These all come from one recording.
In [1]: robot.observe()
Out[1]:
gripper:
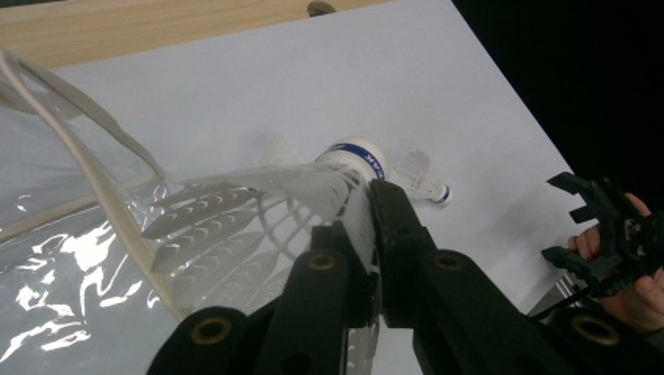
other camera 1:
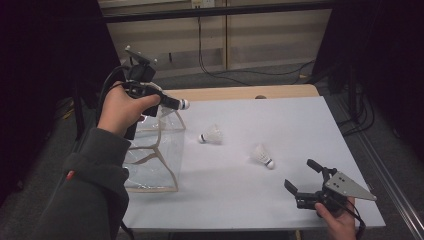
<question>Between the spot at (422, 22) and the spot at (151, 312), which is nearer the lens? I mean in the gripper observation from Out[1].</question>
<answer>The spot at (151, 312) is nearer the lens.</answer>
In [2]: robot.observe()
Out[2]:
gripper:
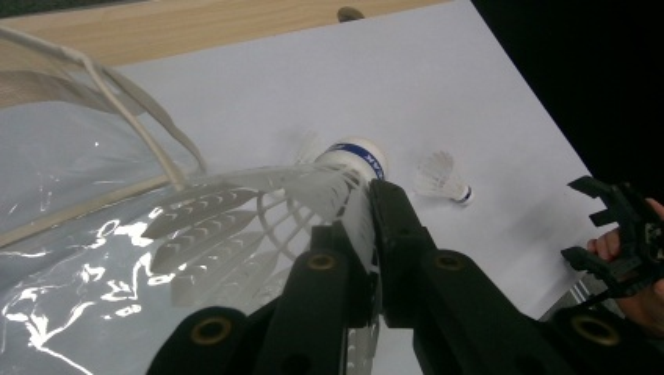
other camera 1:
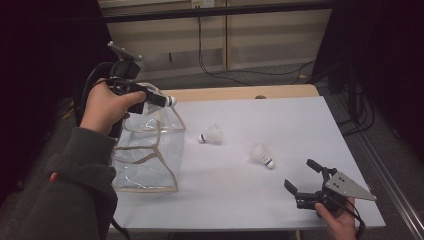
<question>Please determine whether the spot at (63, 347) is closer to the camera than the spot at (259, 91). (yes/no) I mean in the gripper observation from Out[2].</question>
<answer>yes</answer>
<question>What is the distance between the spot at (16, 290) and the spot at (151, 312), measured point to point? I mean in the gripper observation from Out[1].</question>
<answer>roughly 10.3 cm</answer>
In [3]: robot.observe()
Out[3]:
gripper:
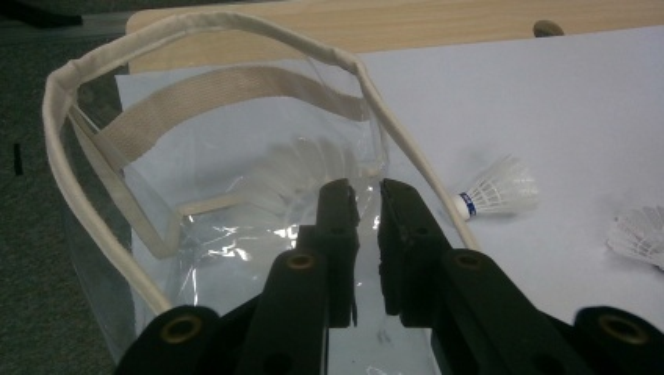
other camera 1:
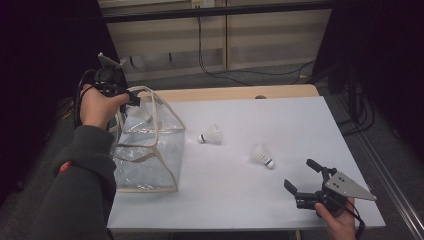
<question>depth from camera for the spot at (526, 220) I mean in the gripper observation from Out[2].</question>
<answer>49.7 cm or so.</answer>
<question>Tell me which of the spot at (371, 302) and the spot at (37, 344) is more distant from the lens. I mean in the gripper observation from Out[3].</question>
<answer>I think the spot at (37, 344).</answer>
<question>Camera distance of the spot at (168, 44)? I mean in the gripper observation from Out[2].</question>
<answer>Roughly 42.1 cm.</answer>
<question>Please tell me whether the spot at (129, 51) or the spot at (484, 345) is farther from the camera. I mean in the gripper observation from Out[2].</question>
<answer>It would be the spot at (129, 51).</answer>
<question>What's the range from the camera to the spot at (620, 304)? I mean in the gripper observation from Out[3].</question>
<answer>It's 35.3 cm away.</answer>
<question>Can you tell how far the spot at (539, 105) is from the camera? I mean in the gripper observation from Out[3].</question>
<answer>Approximately 40.8 cm.</answer>
